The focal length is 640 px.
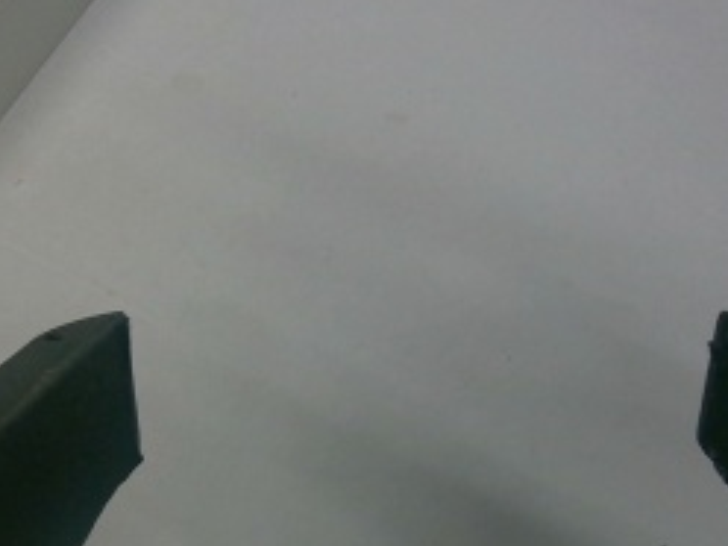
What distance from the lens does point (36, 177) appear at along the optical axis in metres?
0.164

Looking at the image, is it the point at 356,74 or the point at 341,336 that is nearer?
the point at 341,336

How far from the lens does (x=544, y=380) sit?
14.1 centimetres

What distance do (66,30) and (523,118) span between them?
0.129 m

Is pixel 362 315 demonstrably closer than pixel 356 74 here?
Yes

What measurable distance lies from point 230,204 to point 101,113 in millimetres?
46

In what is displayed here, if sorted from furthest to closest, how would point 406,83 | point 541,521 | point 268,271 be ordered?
point 406,83
point 268,271
point 541,521

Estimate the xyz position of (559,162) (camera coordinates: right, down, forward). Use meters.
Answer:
(0.049, -0.028, 0.163)

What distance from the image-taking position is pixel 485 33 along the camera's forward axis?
0.179m

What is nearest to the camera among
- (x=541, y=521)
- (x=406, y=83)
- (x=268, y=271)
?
(x=541, y=521)

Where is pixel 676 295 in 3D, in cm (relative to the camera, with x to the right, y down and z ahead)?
(7.3, 0.5, 14.8)

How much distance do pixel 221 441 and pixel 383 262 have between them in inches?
2.17

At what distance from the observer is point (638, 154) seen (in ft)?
0.535

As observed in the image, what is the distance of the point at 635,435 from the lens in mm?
136

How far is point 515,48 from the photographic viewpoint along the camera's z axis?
0.581 ft

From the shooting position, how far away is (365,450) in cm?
13.6

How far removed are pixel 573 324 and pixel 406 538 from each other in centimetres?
6.1

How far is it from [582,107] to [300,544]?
128 mm

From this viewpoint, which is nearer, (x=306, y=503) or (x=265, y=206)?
(x=306, y=503)

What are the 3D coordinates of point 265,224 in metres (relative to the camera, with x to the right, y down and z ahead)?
(-0.024, -0.012, 0.157)

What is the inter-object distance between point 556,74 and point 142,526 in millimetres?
151

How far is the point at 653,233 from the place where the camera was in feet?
0.507

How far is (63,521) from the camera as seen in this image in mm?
75
